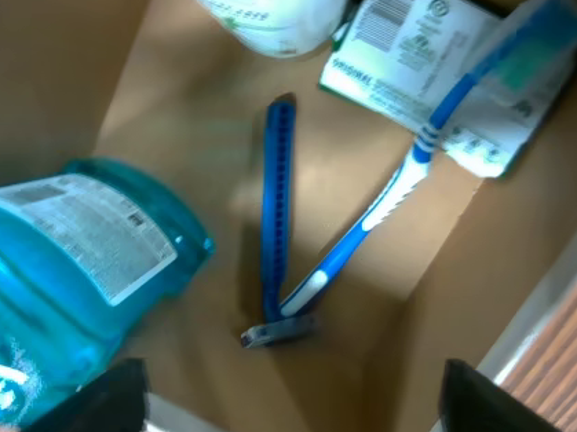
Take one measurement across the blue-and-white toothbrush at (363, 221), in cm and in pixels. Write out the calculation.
Real size: about 18.2 cm
Endpoints: (248, 345), (572, 0)
Size in the image = sqrt((572 - 248)^2 + (345 - 0)^2) = 473 px
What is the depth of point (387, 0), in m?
0.17
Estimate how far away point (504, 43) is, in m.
0.15
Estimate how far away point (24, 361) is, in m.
0.11
